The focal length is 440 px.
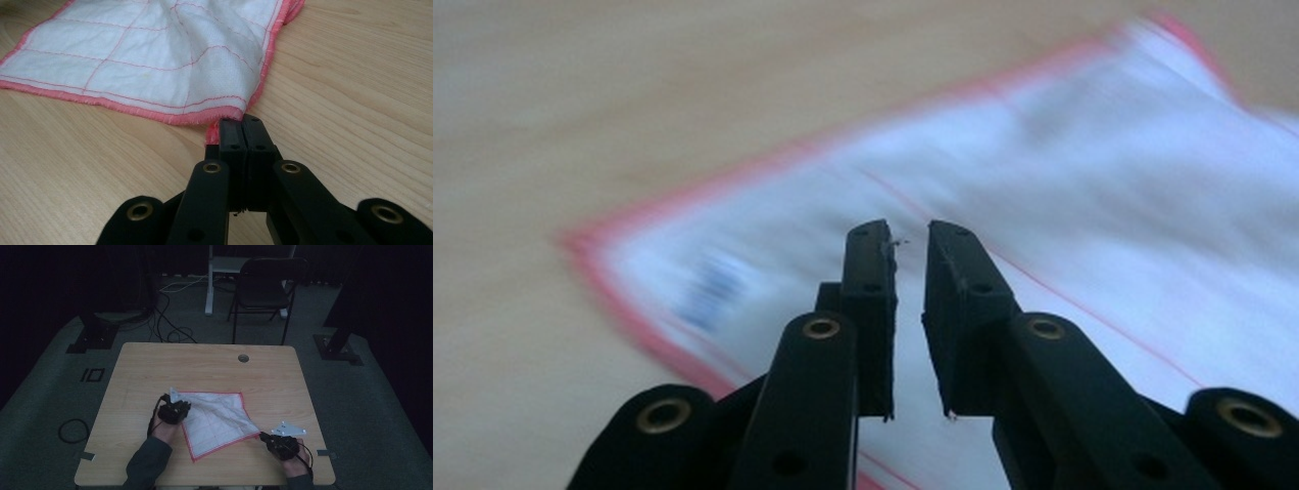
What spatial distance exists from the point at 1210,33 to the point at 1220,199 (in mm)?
127

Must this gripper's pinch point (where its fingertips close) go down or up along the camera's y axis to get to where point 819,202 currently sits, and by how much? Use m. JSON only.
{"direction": "up", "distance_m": 0.024}

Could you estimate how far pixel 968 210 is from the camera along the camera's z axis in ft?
0.59

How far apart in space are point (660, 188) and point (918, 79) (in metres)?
0.13

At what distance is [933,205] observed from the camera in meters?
0.18

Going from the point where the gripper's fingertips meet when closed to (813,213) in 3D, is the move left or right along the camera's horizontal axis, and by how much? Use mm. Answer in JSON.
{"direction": "left", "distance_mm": 30}

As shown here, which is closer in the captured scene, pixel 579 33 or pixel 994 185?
pixel 994 185

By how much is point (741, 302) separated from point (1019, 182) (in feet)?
0.40

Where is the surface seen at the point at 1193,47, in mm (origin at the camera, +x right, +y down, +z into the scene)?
(182, -110, 245)

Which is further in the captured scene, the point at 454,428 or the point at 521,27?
the point at 521,27

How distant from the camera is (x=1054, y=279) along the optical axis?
0.17 metres

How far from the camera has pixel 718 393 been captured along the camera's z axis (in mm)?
139

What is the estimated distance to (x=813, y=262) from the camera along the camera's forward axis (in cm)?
16.4

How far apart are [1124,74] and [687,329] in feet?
0.79

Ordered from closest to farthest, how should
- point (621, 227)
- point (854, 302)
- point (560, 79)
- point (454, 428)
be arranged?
1. point (854, 302)
2. point (454, 428)
3. point (621, 227)
4. point (560, 79)

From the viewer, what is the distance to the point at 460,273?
0.16 m

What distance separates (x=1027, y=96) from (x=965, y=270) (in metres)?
0.17

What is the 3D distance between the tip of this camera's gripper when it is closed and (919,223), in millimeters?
66

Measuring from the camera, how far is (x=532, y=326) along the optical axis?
0.483 ft

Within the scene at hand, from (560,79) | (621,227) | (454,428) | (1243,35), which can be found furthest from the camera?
(1243,35)

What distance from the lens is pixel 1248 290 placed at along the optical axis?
167 mm

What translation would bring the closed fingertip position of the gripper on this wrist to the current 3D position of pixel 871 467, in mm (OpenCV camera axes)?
(-8, 58, 18)

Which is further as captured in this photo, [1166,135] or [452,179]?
[1166,135]

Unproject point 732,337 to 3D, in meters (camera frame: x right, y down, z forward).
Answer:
(-0.045, 0.031, 0.149)

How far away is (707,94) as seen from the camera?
0.21m

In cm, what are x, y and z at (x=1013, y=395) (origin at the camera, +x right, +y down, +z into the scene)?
(2.3, 2.3, 6.9)

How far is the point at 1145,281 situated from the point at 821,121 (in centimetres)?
14.8
